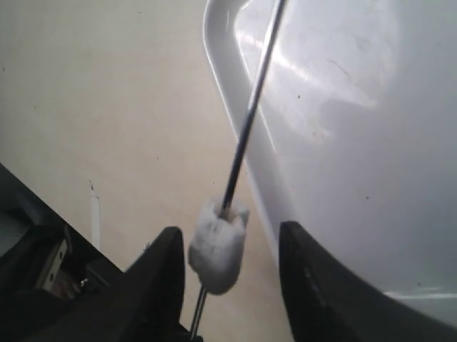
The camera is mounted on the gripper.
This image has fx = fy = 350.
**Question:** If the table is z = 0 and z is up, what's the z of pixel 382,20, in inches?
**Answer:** Approximately 0.0 inches

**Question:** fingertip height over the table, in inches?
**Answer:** Approximately 3.0 inches

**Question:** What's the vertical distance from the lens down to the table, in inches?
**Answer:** Approximately 6.2 inches

